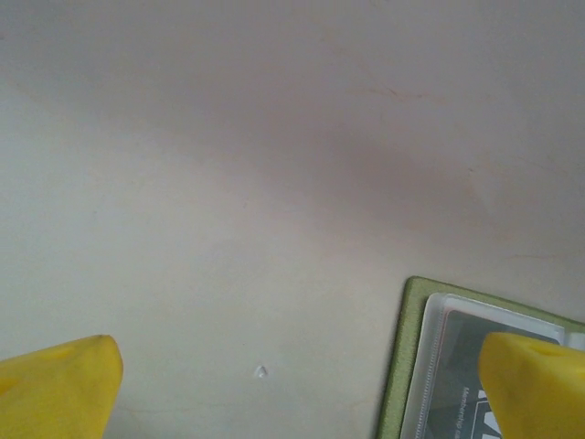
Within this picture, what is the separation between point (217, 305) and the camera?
14.2 centimetres

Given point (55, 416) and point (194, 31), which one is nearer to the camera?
point (55, 416)

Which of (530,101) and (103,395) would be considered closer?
(103,395)

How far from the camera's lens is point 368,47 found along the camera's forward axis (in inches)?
6.69

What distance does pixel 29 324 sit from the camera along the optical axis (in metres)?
0.129

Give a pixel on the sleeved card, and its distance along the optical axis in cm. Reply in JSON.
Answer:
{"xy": [457, 366], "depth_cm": 14.4}

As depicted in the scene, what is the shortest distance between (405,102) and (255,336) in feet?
0.410

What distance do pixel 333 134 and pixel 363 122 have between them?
0.63 inches

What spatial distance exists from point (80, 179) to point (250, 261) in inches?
2.89

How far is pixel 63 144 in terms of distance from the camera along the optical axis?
0.139 metres

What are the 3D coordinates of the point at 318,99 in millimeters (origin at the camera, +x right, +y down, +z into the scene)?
(11, -54, 162)

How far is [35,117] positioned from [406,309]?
170 millimetres

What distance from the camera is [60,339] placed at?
130 mm

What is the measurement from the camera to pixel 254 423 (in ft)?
0.455

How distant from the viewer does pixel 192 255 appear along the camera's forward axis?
0.468ft

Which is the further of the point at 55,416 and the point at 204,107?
the point at 204,107

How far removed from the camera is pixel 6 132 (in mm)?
136

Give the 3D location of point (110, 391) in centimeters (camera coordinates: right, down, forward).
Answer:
(-4.7, 4.4, 9.1)
